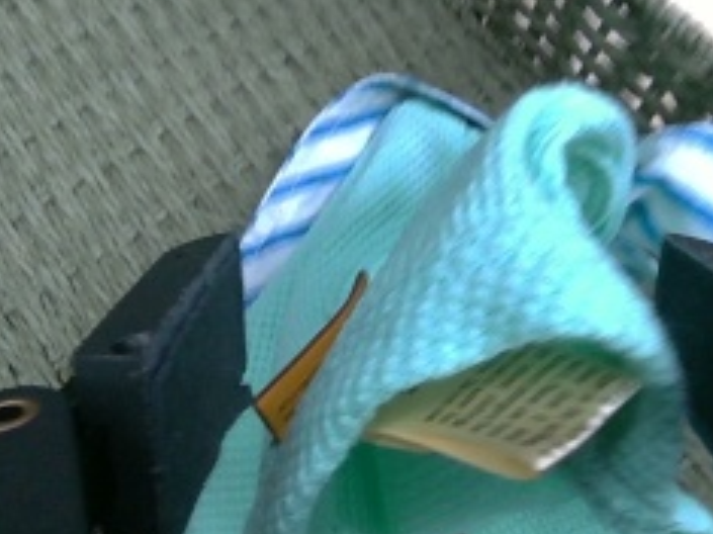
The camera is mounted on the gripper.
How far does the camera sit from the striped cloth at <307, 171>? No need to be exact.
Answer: 8 inches.
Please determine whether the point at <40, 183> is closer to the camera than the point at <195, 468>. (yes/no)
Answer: No.
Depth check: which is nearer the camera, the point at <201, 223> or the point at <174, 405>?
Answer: The point at <174, 405>.
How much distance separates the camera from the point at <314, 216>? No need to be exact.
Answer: 8 inches.
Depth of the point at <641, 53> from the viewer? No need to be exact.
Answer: 6 inches.
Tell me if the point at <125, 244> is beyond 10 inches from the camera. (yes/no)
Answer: No.
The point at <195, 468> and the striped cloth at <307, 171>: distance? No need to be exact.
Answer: 5 inches.
